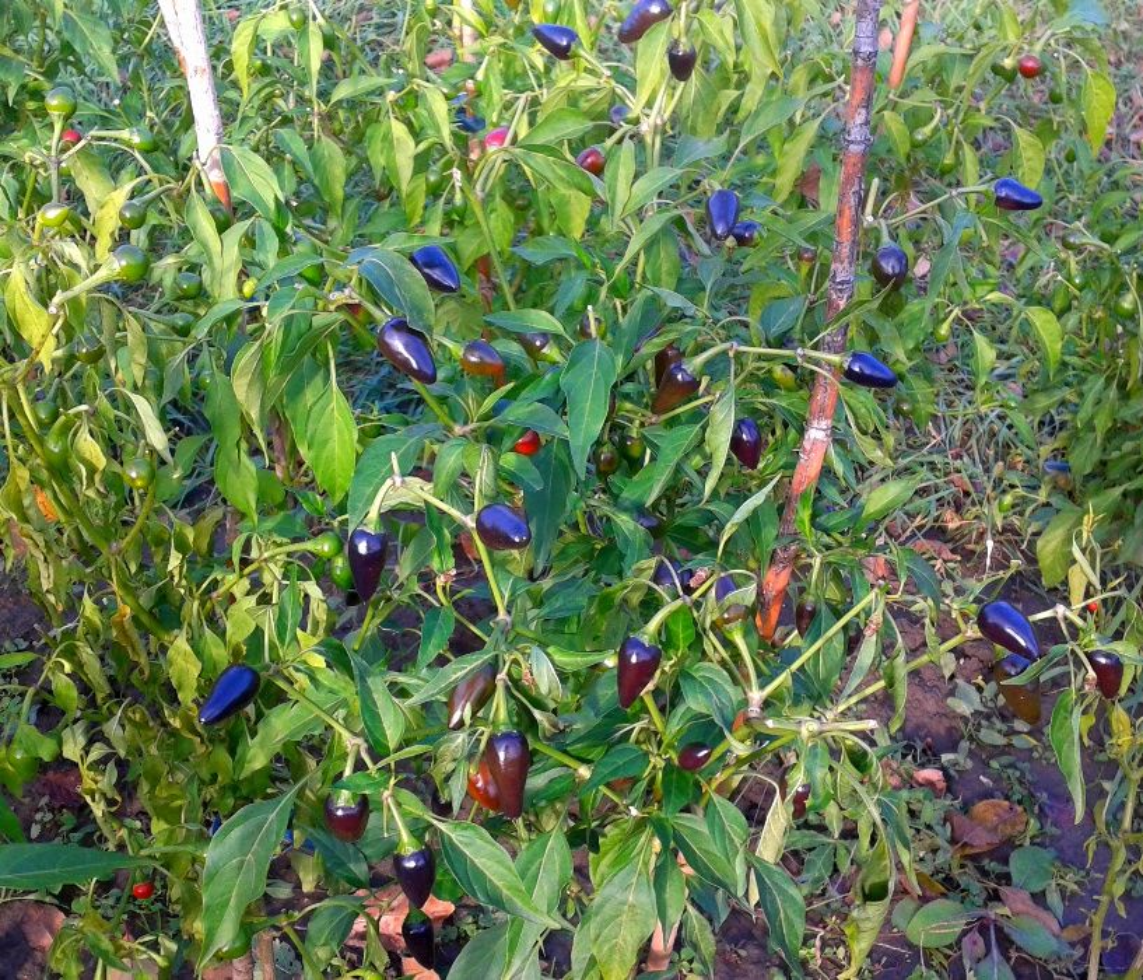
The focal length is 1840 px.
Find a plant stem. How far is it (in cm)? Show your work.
Position in the image: (814, 647)
Edge pixels: (758, 700), (876, 590)
Apparent span = sqrt((876 - 758)^2 + (700 - 590)^2) = 161 px
True span ≈ 5.5 cm
Depth = focal length * true span / apparent span = 1840 * 5.5 / 161 = 62.9 cm
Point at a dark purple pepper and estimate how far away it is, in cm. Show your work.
Position in the image: (508, 769)
Edge pixels: (507, 730), (512, 818)
Apparent span = sqrt((512 - 507)^2 + (818 - 730)^2) = 88 px
True span ≈ 2.8 cm
Depth = focal length * true span / apparent span = 1840 * 2.8 / 88 = 58.5 cm
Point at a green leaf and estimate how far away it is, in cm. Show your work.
Position in the image: (239, 868)
Edge pixels: (199, 963), (298, 783)
Apparent span = sqrt((298 - 199)^2 + (963 - 783)^2) = 205 px
True span ≈ 7.0 cm
Depth = focal length * true span / apparent span = 1840 * 7.0 / 205 = 62.8 cm
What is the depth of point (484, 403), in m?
0.637
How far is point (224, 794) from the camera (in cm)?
79.9
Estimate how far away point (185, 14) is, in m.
0.768
